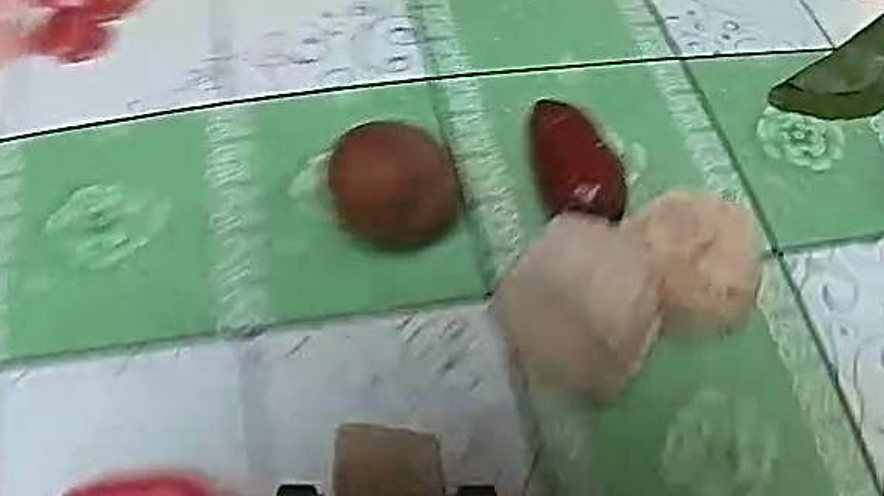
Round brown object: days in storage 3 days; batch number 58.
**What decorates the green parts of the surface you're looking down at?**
They have pale flower designs and light patterned bands.

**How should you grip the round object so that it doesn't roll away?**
Gently, from both sides

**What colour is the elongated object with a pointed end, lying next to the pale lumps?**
Dark red

**How far from the round brown fruit at pixel column 393, row 184 is the item at pixel column 578, row 160? (Unit: cm)**
3.8 centimetres

**For my lab report, what is the width of the round brown fruit at pixel column 393, row 184? (Unit: cm)**
2.4 centimetres

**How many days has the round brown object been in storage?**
It has been in storage for 3 days.

